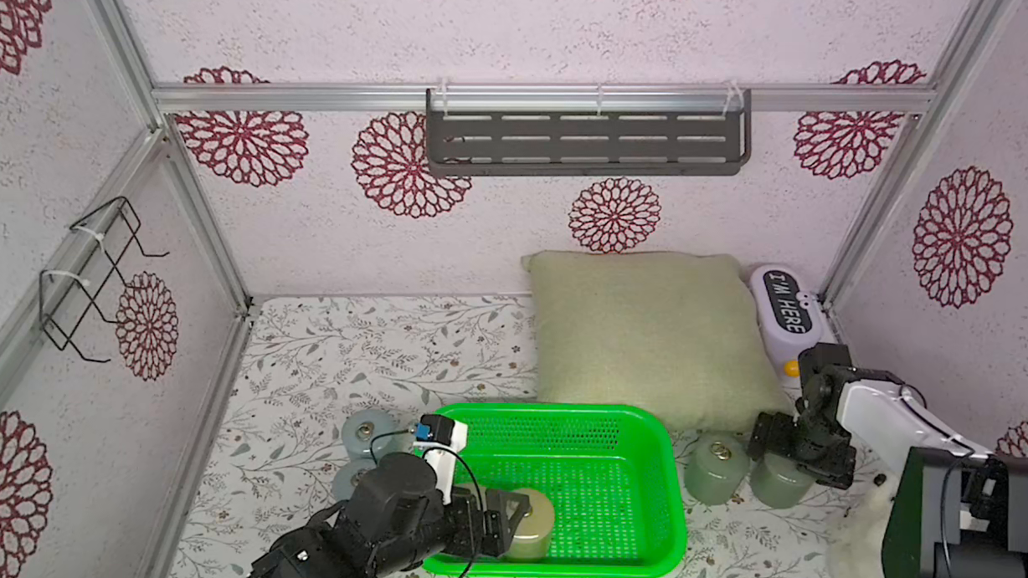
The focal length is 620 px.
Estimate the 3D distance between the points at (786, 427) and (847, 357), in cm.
13.8
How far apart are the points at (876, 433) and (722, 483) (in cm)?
32.1
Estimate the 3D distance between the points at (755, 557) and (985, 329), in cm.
46.2
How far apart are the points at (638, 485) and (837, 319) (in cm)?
62.6
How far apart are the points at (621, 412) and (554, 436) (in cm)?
11.2
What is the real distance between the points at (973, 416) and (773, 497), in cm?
30.6
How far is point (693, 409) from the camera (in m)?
0.966
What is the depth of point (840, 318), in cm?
127.6
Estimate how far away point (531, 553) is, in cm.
88.1
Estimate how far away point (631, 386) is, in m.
0.964
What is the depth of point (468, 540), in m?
0.638
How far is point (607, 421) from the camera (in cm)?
96.3
